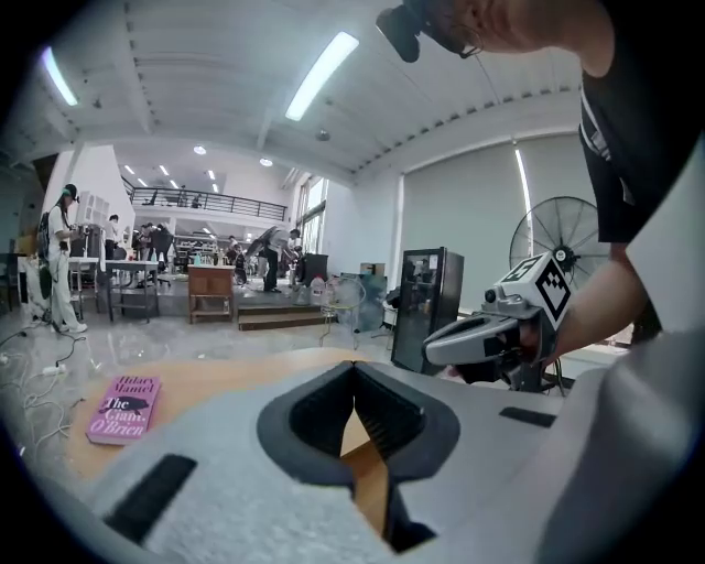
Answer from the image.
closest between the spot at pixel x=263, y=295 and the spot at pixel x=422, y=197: spot at pixel x=422, y=197
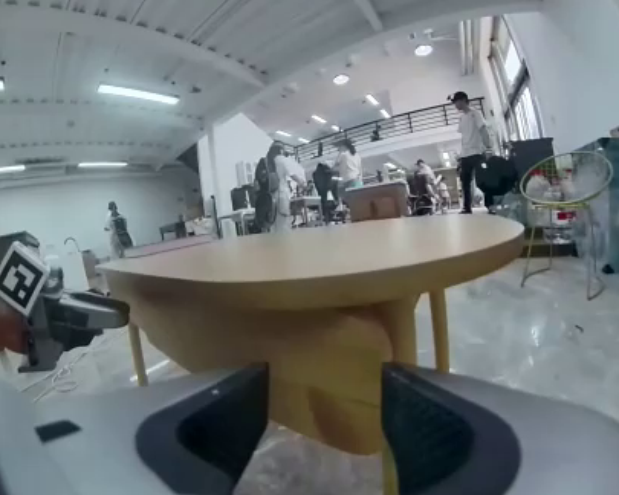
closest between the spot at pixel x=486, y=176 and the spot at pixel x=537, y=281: spot at pixel x=537, y=281
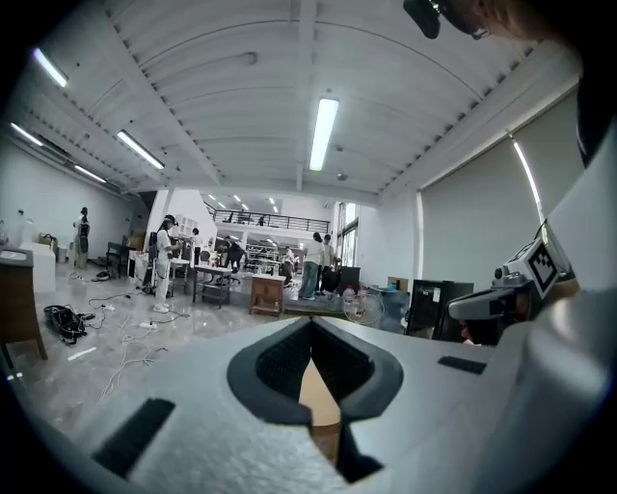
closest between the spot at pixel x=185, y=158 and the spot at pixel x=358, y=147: spot at pixel x=358, y=147
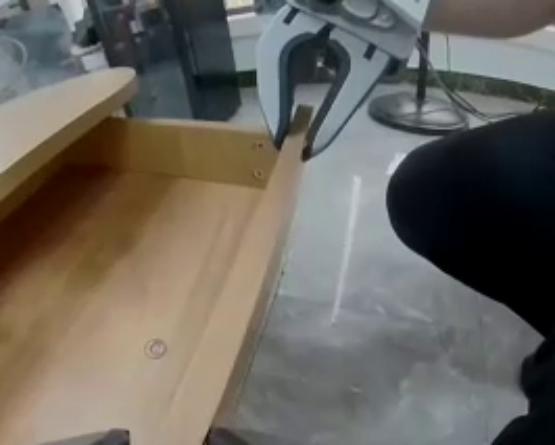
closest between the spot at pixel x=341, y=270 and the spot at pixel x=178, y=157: spot at pixel x=178, y=157
